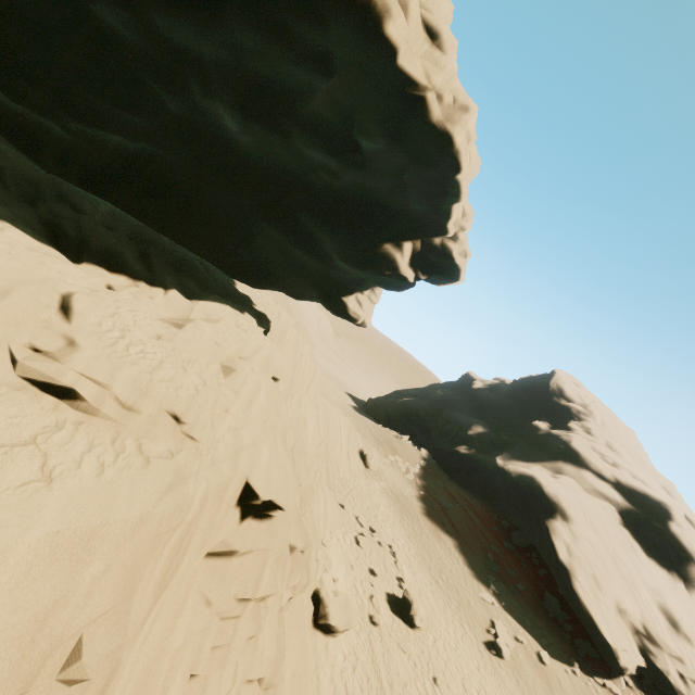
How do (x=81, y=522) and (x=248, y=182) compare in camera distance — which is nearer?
(x=81, y=522)

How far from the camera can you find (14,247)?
6773mm

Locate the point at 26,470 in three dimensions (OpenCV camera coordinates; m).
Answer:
(-3.58, 1.38, 3.88)

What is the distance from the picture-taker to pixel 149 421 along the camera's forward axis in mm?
5824

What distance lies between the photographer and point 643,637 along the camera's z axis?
20938 mm

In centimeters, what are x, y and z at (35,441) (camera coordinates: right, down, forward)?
(-390, 117, 434)

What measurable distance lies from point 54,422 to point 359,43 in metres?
7.78

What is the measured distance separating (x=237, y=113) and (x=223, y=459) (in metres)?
7.75

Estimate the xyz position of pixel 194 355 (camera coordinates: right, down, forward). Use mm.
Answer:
(-3780, 202, 8609)

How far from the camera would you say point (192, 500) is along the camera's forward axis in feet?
17.7

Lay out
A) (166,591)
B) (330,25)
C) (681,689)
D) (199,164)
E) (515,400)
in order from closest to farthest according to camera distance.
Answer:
(166,591), (330,25), (199,164), (681,689), (515,400)

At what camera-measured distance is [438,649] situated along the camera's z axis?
15.1 m

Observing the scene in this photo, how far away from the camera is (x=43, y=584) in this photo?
3467 millimetres

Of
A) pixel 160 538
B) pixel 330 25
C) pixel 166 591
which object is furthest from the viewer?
pixel 330 25

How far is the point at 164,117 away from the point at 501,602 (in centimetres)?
2788

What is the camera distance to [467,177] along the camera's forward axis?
8.80m

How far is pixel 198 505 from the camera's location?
18.1ft

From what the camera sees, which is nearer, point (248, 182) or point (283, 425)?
point (248, 182)

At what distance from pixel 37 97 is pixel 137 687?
10.6 metres

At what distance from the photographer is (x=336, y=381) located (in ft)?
189

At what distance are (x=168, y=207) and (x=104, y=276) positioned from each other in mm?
2860

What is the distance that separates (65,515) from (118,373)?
2.65 m

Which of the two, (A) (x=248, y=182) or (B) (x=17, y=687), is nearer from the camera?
(B) (x=17, y=687)
